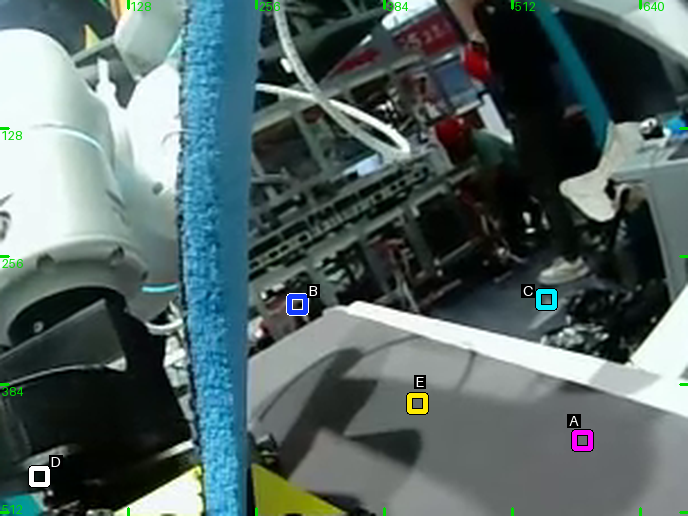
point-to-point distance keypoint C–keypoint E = 198.3 cm
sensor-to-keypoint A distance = 31.4 cm
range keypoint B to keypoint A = 217.0 cm
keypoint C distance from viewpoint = 223.2 cm
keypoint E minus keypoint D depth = 37.0 cm
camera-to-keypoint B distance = 243.9 cm
